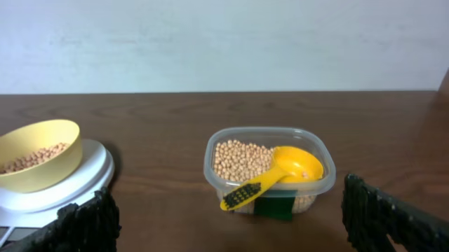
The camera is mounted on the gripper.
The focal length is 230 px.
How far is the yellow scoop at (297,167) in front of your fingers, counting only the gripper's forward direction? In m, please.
roughly 0.187 meters
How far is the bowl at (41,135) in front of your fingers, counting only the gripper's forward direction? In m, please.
roughly 0.234 meters
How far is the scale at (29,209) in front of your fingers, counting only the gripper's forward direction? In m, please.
roughly 0.140 meters
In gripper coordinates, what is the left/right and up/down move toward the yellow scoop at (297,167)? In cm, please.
10.1 centimeters to the right; 11.1 centimeters down
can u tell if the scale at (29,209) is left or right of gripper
left
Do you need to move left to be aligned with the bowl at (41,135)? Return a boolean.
true
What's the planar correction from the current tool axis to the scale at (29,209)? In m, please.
0.244 meters to the left; 0.144 meters down
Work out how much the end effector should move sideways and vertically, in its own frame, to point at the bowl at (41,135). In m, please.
0.280 meters to the left; 0.088 meters down
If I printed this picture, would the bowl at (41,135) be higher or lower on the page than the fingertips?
higher
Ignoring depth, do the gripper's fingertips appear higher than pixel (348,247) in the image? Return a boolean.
true
